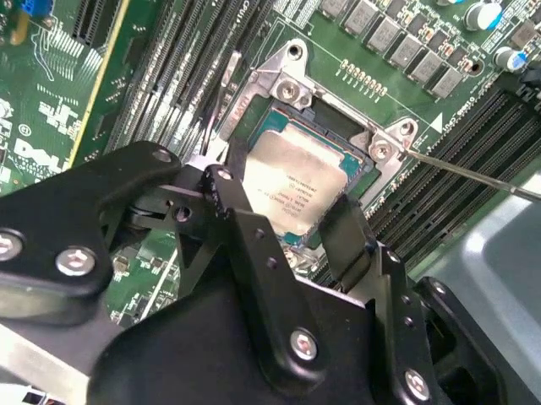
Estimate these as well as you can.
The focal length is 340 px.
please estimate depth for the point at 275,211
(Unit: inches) 6.0 inches
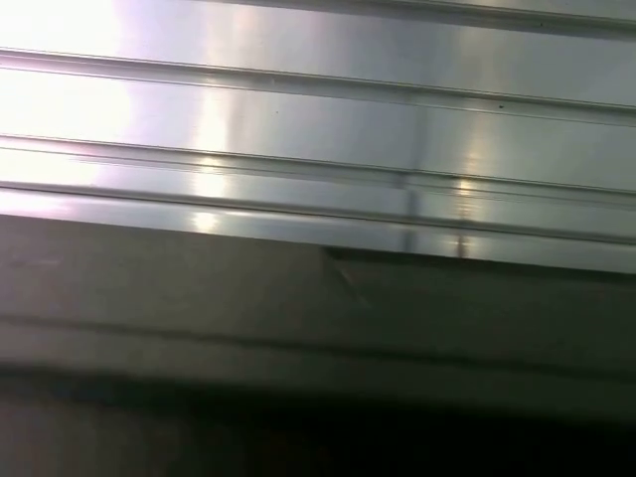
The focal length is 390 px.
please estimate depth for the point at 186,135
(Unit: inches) 7.8 inches
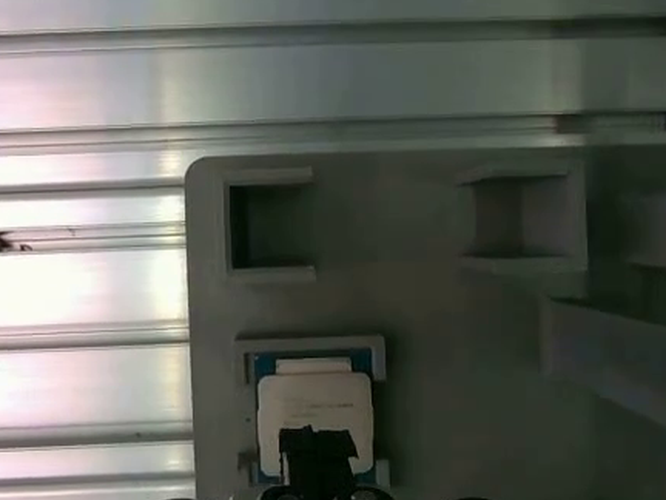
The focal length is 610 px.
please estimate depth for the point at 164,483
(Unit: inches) 9.8 inches
